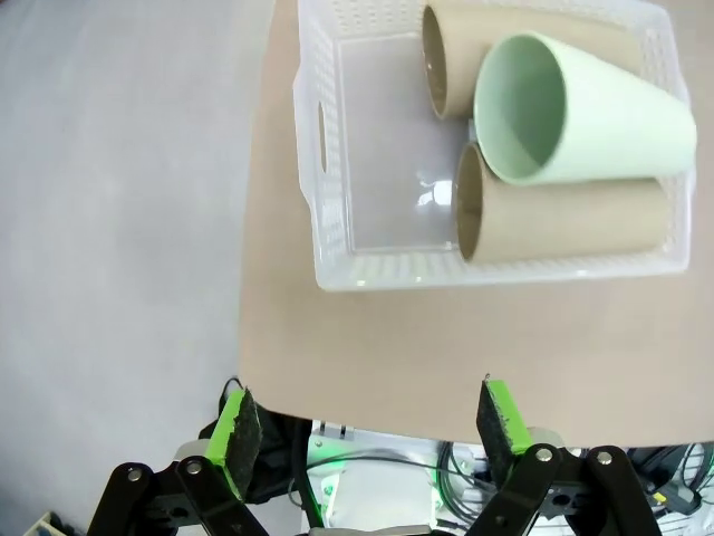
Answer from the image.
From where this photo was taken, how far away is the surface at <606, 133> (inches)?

6.7 in.

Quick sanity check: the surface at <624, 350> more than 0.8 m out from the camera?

No.

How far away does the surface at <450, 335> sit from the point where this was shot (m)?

0.348 m.

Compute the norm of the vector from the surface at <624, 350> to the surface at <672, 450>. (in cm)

36.3 cm.

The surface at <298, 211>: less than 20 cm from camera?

No.

